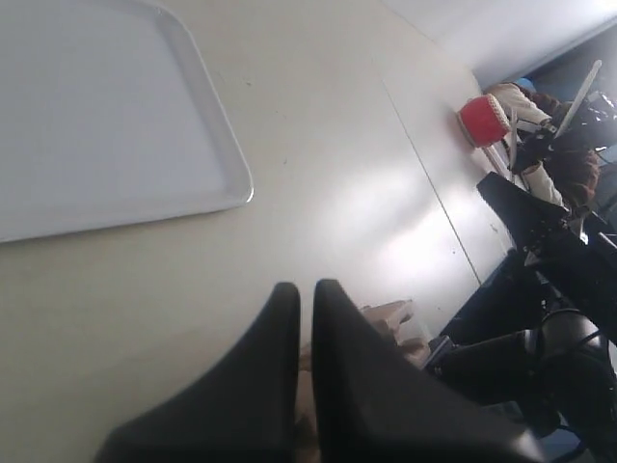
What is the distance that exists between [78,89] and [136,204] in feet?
0.28

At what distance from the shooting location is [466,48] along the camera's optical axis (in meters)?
1.50

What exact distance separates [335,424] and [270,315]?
2.9cm

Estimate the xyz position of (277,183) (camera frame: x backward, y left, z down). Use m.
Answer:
(-0.451, 0.028, -0.025)

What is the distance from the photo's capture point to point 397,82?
0.93 meters

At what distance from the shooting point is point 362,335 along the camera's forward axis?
3.46 inches

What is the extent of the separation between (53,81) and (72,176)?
0.07 metres

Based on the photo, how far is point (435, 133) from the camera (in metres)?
0.97

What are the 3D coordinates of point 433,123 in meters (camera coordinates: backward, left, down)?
(-0.995, -0.265, -0.180)

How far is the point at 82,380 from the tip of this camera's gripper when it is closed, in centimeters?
17.4

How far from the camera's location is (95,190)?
293 mm

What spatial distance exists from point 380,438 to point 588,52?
205.1cm

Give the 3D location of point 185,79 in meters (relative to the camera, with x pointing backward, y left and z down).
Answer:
(-0.411, 0.105, -0.113)

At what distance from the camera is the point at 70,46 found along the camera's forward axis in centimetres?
32.8

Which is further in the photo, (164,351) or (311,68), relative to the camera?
(311,68)

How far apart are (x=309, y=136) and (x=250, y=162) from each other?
5.17 inches

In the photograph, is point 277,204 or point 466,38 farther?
point 466,38

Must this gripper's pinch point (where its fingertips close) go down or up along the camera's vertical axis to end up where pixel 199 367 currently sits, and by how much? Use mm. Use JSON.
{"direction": "down", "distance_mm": 66}

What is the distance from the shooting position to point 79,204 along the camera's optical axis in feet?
0.92

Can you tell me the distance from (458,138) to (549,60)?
979 millimetres

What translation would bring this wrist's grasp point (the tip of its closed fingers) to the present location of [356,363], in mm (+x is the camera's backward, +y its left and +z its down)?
(42, -6, -7)

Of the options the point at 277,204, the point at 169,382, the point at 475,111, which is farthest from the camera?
the point at 475,111

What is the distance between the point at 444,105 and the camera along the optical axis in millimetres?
1154

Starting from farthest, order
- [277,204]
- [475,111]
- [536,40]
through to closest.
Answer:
1. [536,40]
2. [475,111]
3. [277,204]

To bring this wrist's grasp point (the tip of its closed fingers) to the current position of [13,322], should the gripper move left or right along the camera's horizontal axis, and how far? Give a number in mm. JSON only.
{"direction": "left", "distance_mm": 141}

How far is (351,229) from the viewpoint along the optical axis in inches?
20.57

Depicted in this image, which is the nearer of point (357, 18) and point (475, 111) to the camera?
point (357, 18)
